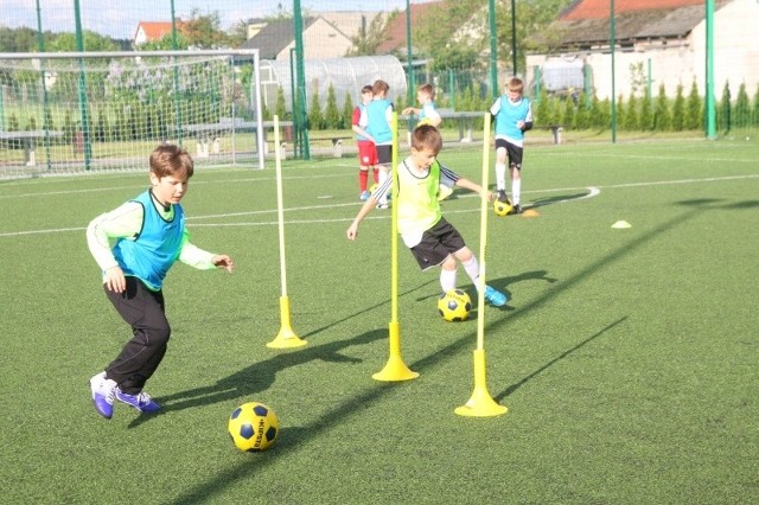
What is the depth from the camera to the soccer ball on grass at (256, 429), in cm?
502.0
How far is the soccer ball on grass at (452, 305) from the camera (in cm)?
784.0
